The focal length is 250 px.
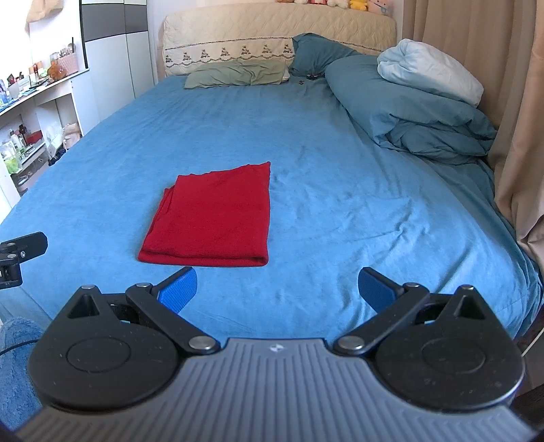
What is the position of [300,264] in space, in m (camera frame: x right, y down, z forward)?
(0.039, 0.084, 0.419)

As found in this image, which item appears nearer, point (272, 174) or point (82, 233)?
point (82, 233)

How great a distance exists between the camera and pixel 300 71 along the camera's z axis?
155.5cm

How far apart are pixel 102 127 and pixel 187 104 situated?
0.449 meters

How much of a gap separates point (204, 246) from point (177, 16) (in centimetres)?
199.3

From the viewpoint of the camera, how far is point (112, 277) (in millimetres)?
367

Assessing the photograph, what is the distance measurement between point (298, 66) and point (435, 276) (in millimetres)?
1646

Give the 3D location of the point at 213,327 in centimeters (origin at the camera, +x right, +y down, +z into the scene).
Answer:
(-9.0, 16.1, 32.3)

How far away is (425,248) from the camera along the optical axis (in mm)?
446

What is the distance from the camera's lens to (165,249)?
401mm

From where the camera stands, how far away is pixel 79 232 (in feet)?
1.462

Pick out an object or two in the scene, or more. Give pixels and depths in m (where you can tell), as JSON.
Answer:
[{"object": "curtain", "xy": [510, 102]}, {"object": "rolled blue duvet", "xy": [411, 111], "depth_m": 0.672}, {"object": "red garment", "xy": [214, 217], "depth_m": 0.469}, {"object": "blue bed sheet", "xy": [340, 177], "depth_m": 0.628}]

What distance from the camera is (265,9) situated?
1.398 meters

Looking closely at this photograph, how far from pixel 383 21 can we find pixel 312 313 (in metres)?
2.129

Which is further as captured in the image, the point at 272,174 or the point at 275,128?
the point at 275,128

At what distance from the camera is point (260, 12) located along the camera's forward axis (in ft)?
4.631

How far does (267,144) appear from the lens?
76.6cm
